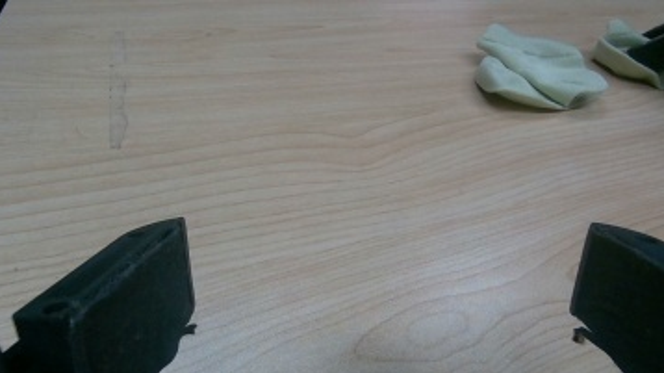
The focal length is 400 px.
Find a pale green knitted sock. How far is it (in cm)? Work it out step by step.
Location: (535, 71)
Endpoints: (487, 57), (603, 90)
Apparent span = √((603 − 487)² + (90 − 57)²) = 121 px
Actual span ≈ 7.8 cm
Distance from the camera = focal length × actual span / apparent span = 400 × 7.8 / 121 = 25.8 cm
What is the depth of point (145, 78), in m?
0.25
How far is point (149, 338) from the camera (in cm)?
7.2
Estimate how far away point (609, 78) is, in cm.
31.6
